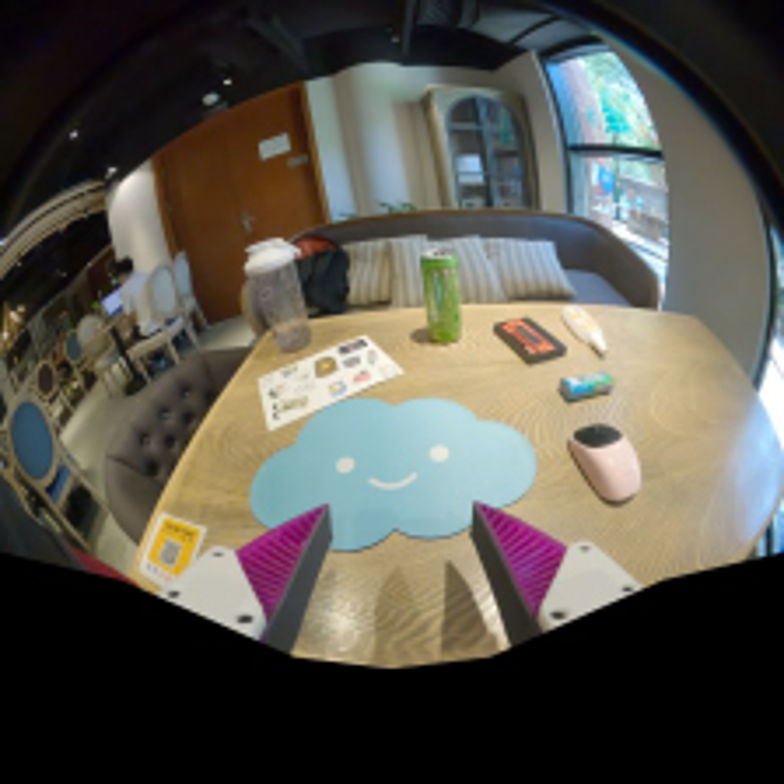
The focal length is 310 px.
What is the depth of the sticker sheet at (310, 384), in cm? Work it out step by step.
Physical size: about 21.1 cm
Edges: (263, 405), (382, 354)
Size in the image = sqrt((382 - 263)^2 + (405 - 354)^2) = 129 px
Distance = focal length * physical size / size in the image = 310 * 21.1 / 129 = 50.7 cm
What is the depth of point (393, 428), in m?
0.371
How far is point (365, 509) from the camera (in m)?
0.288
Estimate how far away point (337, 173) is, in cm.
227.2
